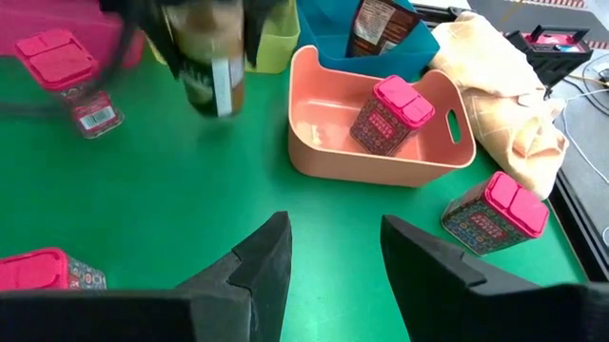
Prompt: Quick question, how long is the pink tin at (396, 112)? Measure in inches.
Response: 3.7

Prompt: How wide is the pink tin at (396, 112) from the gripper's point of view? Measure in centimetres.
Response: 6.1

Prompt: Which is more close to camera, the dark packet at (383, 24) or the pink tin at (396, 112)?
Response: pink tin

